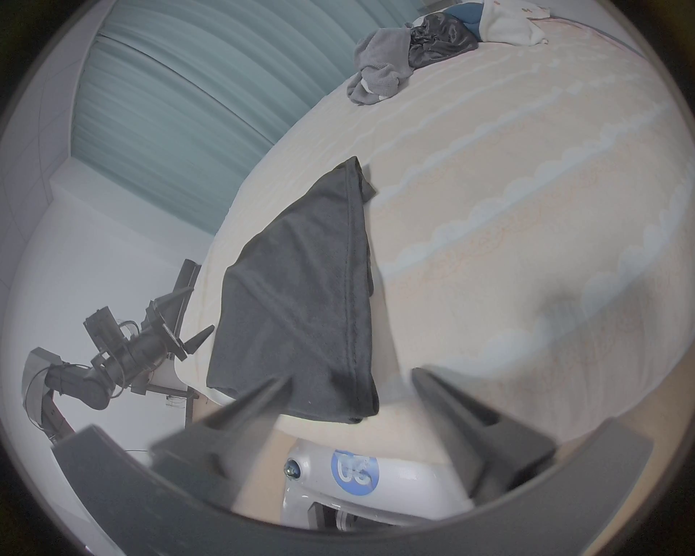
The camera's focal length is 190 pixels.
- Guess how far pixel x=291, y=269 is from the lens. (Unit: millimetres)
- 182 millimetres
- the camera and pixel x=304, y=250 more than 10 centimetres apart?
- yes
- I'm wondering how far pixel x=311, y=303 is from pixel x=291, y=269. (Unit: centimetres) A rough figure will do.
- 5 centimetres
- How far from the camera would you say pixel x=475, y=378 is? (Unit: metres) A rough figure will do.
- 0.07 metres
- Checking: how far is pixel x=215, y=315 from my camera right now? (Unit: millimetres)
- 368 millimetres
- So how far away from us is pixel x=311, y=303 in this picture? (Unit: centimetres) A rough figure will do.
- 15 centimetres
